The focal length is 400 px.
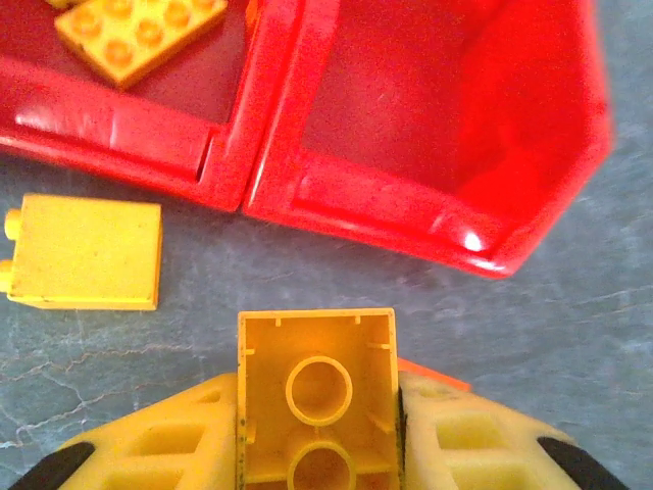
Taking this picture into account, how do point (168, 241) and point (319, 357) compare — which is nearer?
point (319, 357)

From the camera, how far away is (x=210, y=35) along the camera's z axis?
0.603ft

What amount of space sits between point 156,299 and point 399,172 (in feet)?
0.424

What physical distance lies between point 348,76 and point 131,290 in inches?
6.00

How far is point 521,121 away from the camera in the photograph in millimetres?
177

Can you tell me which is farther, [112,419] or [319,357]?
[112,419]

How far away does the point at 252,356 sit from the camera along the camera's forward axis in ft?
0.280

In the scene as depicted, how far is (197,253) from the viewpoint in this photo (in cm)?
16.2

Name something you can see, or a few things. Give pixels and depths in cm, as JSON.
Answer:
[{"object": "loose yellow brick", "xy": [87, 253], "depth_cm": 12.1}]

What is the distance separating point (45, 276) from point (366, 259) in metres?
0.125

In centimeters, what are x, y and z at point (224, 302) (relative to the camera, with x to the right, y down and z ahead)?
(-3.9, 2.3, 16.2)

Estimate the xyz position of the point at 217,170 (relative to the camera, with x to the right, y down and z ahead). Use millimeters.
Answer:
(-34, -25, 132)

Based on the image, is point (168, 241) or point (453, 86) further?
point (453, 86)

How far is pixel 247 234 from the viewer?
17.2 cm

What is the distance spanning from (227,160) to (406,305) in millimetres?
108

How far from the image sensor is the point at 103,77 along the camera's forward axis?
0.528 feet

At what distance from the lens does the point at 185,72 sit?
0.176 metres

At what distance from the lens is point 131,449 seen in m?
0.064
